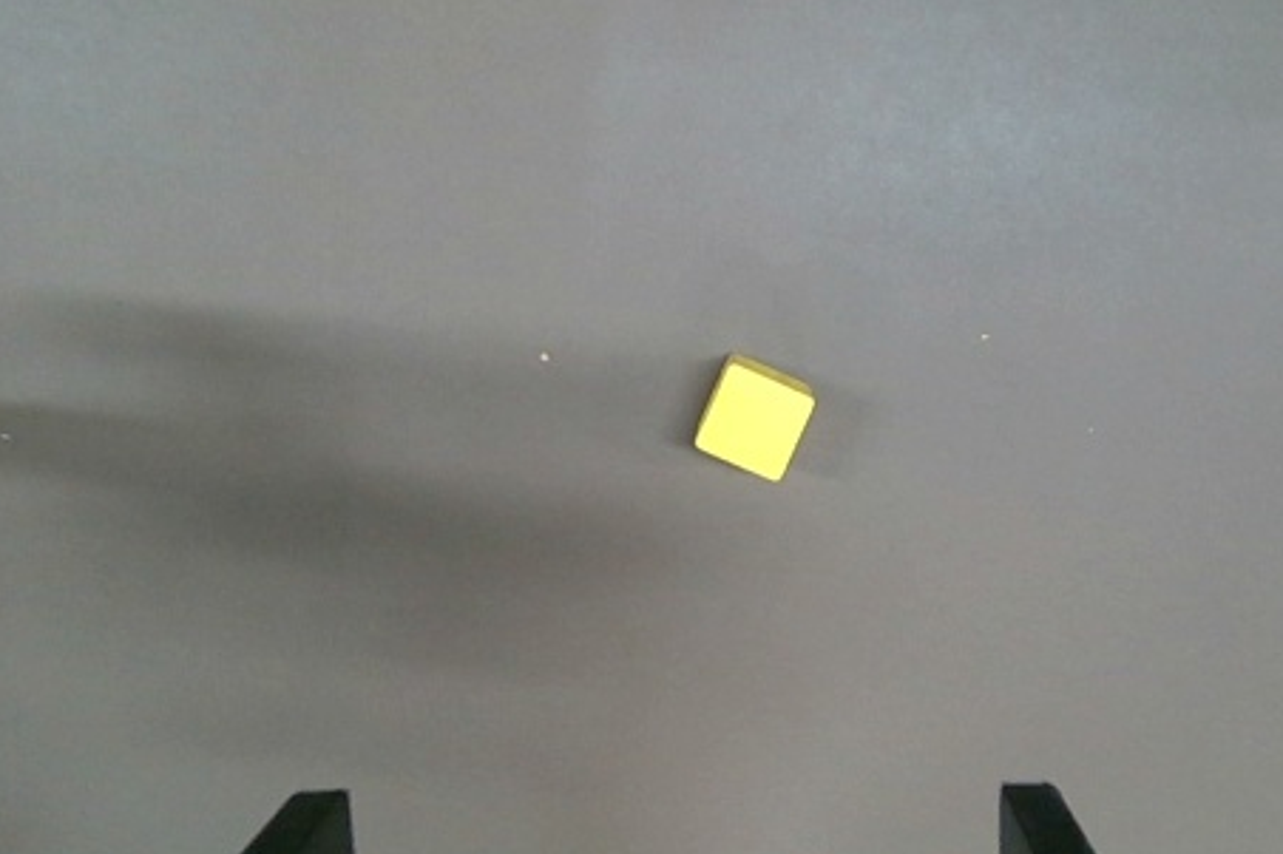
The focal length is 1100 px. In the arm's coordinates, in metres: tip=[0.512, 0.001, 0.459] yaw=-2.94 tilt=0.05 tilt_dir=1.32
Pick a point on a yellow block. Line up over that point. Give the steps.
Yellow block: at (759, 409)
Spot straight below the gripper: (737, 398)
Error right in the image ≈ 0.011 m
Error up in the image ≈ -0.006 m
Image right, in the arm's axes = (cos(yaw), sin(yaw)) = (cos(-2.94), sin(-2.94)) = (-0.980, -0.200)
Image up, in the arm's axes = (-sin(yaw), cos(yaw)) = (0.200, -0.980)
Move = error right × image right + error up × image up = 0.011 × (-0.980, -0.200) + (-0.006) × (0.200, -0.980) = (-0.012, 0.004) m
Goal = tip + move = (0.512, 0.001) + (-0.012, 0.004) = (0.500, 0.005) m
Length of the move = √((-0.012)² + 0.004²) = 0.013 m
Lined up to begin with (within 0.02 m)? 0.013 < 0.02, so yes
